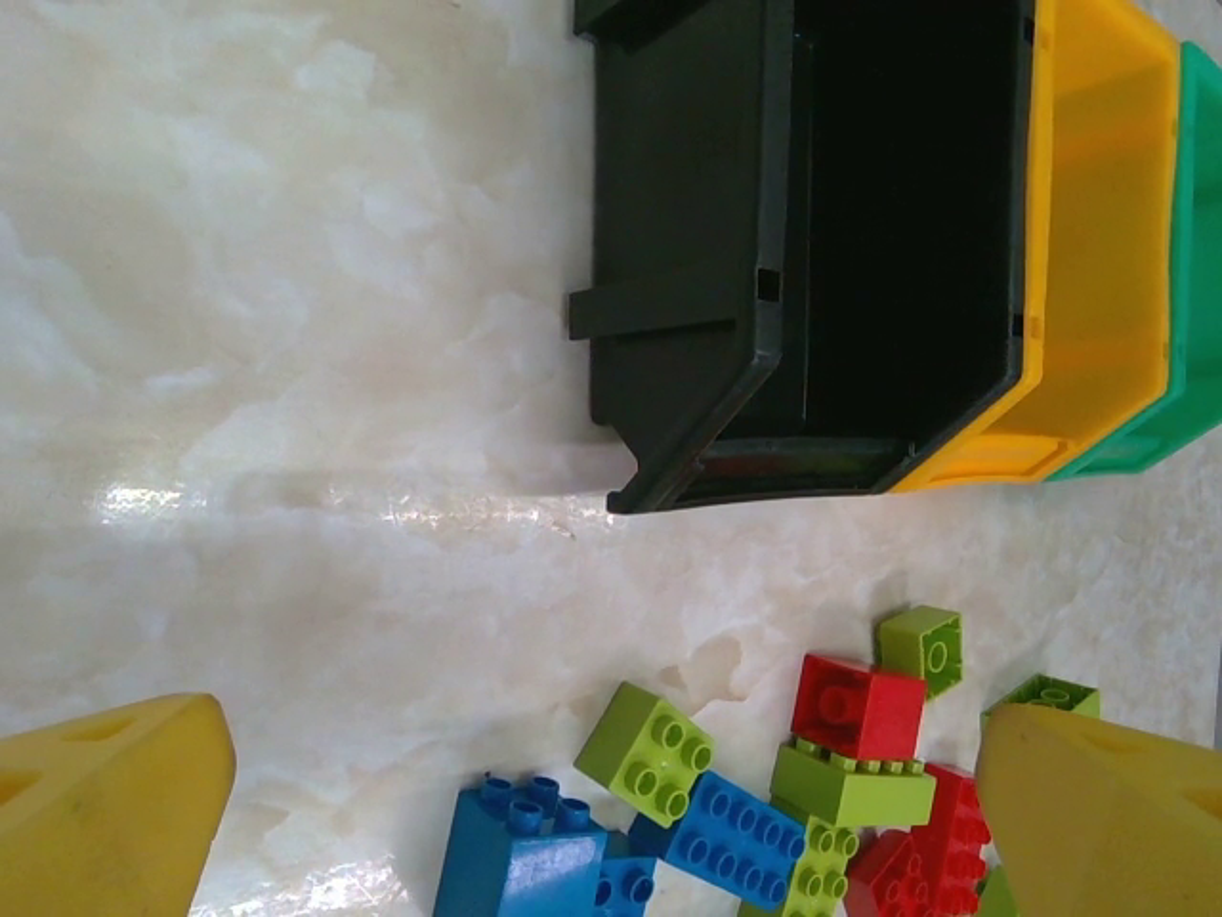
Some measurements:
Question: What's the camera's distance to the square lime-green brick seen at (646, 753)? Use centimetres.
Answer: 22.9 cm, roughly.

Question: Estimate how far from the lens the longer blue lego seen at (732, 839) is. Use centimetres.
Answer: The camera is 25.3 cm from the longer blue lego seen at (732, 839).

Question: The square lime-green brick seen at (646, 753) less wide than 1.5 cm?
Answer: nope

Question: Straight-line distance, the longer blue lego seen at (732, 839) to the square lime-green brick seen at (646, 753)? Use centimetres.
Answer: About 5.5 cm.

